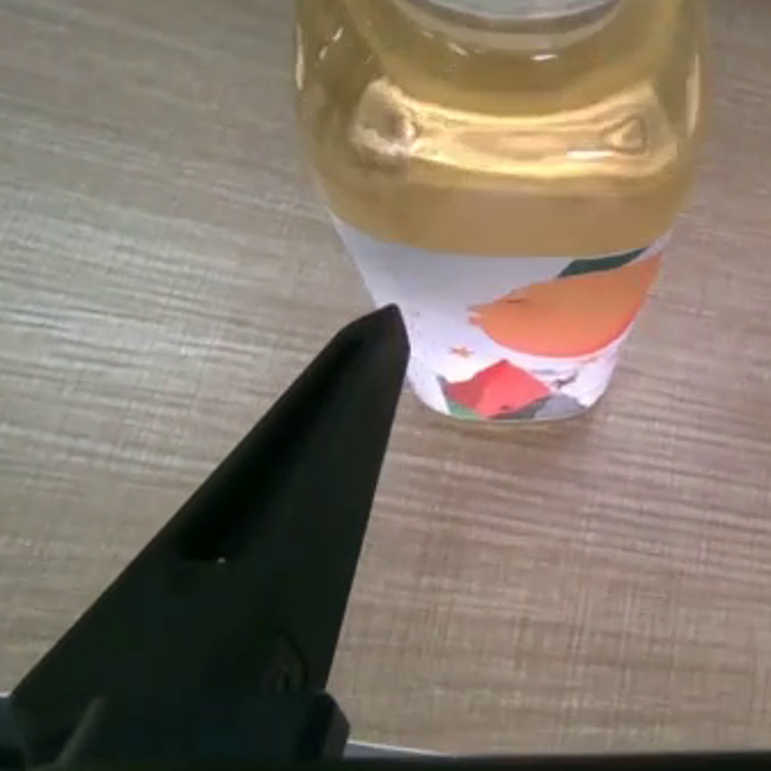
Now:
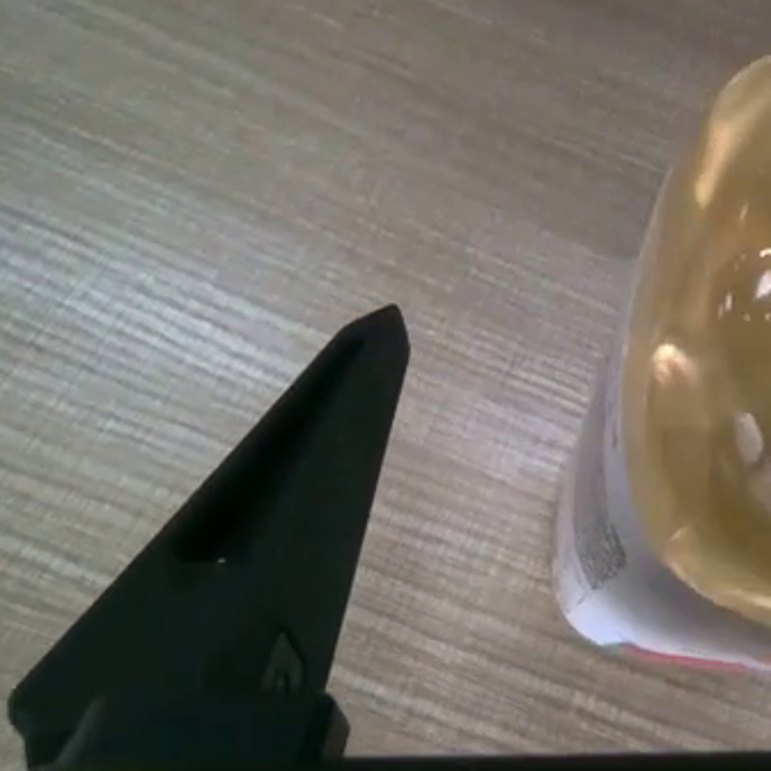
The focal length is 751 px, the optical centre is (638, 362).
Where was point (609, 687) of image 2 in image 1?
[467, 449]
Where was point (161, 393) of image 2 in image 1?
[59, 282]
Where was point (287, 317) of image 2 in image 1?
[154, 208]
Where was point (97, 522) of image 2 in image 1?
[28, 387]
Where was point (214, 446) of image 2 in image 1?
[113, 316]
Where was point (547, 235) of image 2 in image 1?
hidden
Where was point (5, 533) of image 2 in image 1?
out of view
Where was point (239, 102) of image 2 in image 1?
[73, 33]
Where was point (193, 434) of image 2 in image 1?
[94, 310]
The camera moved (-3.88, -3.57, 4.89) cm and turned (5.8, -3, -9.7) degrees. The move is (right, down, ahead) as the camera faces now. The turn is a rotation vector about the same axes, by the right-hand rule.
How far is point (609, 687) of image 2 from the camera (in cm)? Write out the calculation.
Same point in image 1: (467, 449)
Lens distortion: small
Corrected for the turn = (467, 449) rotated by (-5.8, 3, 9.7) degrees = (487, 498)
Disparity in y = 498 - 687 = -189 px
Pixels from centre = 498 - 362 = 136 px
Depth = (focal length * move down - pixels from centre * move ahead) / disparity = (751 * (-3.57) - 136 * 4.89) / (-189) = (-2681.07 - 665.04) / (-189) = -3346.11 / (-189) = 17.7 cm
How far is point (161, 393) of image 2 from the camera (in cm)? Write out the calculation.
Same point in image 1: (59, 282)
Lens distortion: too large to triangulate
Depth by eye ~ 18.0 cm
